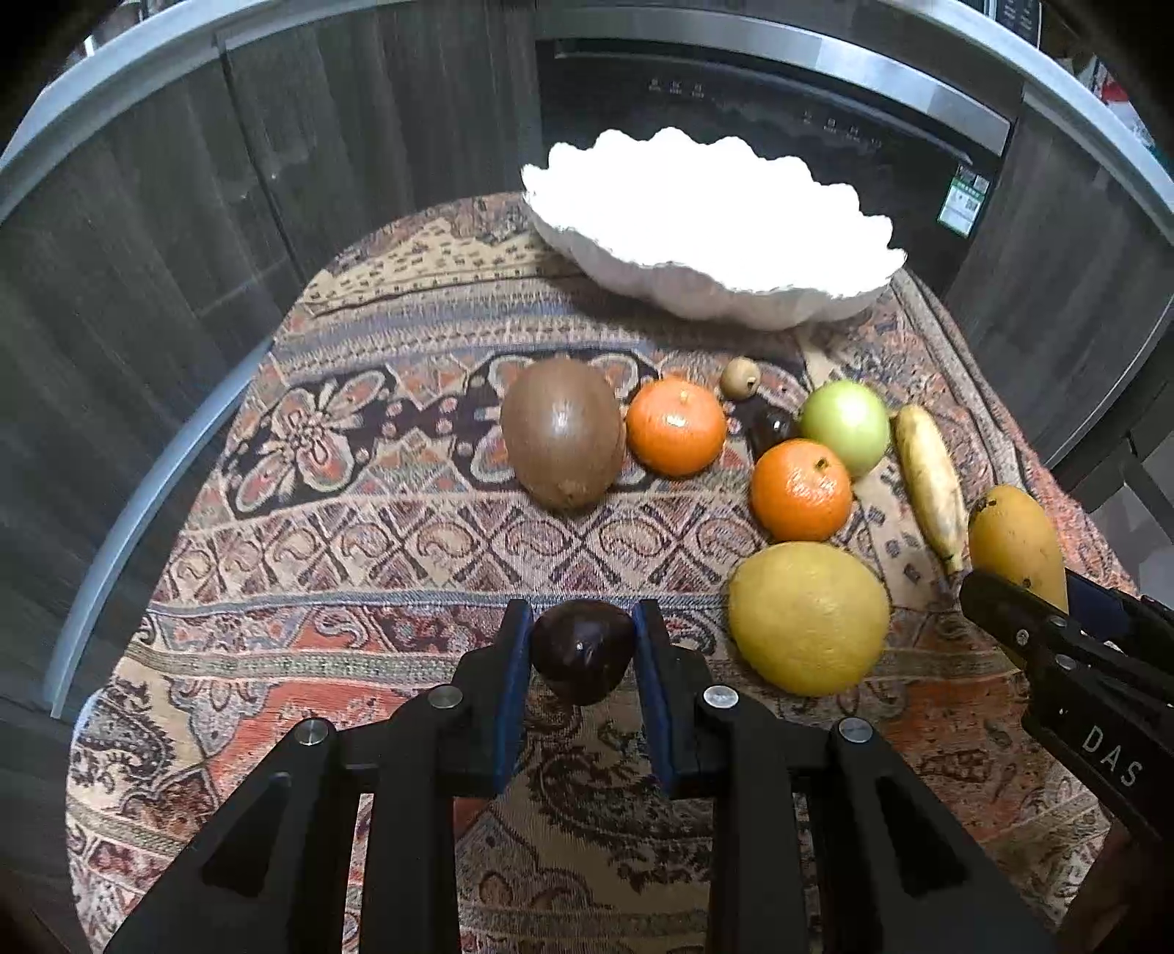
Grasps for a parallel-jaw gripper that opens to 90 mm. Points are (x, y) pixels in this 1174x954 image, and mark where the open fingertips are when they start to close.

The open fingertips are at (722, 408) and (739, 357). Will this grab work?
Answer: Yes

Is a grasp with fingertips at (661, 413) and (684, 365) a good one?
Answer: No

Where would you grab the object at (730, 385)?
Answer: [[702, 371], [774, 398]]

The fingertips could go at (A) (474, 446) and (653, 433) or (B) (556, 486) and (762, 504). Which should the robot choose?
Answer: A

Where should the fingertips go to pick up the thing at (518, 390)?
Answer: [[481, 456], [646, 441]]

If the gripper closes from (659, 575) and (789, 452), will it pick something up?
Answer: No

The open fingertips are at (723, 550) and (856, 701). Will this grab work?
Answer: Yes

